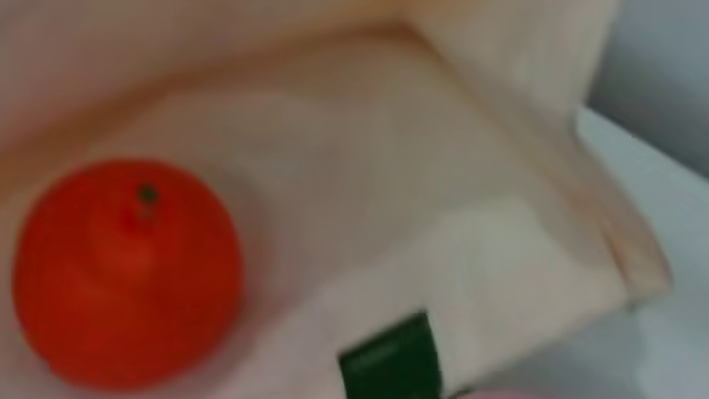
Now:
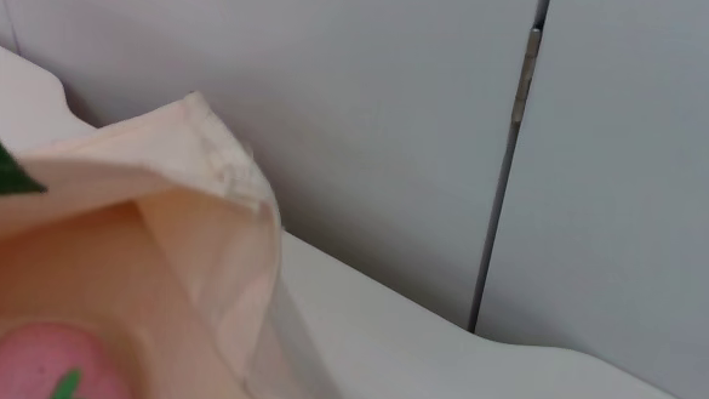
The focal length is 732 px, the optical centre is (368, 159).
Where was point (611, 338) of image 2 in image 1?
out of view
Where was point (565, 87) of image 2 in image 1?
out of view
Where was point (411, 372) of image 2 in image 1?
[688, 243]
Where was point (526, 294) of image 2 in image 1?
out of view
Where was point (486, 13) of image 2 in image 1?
out of view
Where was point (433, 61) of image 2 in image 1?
out of view
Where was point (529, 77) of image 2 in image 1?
out of view
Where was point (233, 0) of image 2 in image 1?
out of view
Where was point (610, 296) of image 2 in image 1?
out of view
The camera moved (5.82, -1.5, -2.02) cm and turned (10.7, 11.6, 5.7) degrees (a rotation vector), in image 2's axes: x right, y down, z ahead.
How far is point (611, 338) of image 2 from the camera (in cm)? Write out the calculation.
Match in image 1: out of view, so can't triangulate
Estimated depth ≈ 37.1 cm
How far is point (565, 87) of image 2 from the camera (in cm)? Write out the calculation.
Match in image 1: out of view, so can't triangulate
Estimated depth ≈ 31.5 cm
